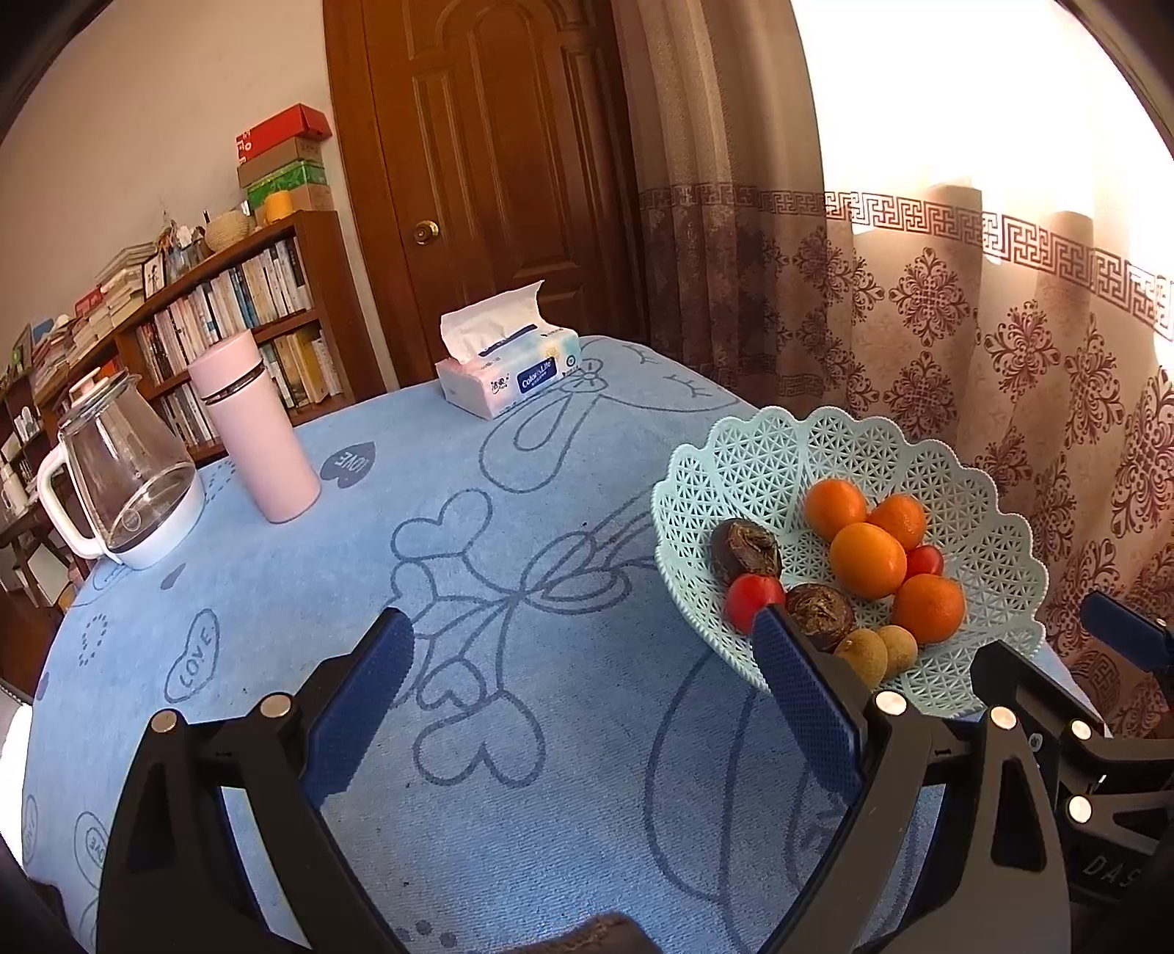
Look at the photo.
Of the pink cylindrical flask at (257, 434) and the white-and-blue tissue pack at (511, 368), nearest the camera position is the pink cylindrical flask.
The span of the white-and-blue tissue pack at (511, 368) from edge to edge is 12.7 centimeters.
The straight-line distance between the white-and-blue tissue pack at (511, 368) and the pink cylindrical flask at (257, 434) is 23.5 centimeters.
